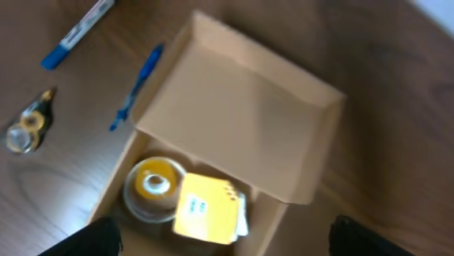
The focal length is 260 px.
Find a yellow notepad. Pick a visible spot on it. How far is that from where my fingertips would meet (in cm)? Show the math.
Where the fingertips would meet: at (222, 236), depth ≈ 9.5 cm
Yellow notepad: at (208, 203), depth ≈ 33.2 cm
Ahead = object depth − fingertip depth = 33.2 − 9.5 = 23.7 cm
Right of the fingertips ≈ -1.9 cm
Down from the fingertips ≈ 4.5 cm
Distance = √(ahead² + right² + down²) = √(23.7² + (-1.9)² + 4.5²) = 24.2 cm
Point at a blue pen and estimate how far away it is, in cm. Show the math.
Pixel: (141, 75)
Opposite edges: (113, 130), (161, 43)
Size in pixels = √((161 − 113)² + (130 − 43)²) = 99 px
Actual size ≈ 14.3 cm
Depth = focal length × actual size / size in pixels = 260 × 14.3 / 99 = 37.6 cm
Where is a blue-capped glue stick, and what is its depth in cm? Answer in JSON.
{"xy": [52, 63], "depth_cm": 35.0}
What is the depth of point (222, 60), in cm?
29.8
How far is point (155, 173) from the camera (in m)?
0.345
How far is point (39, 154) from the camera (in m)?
0.358
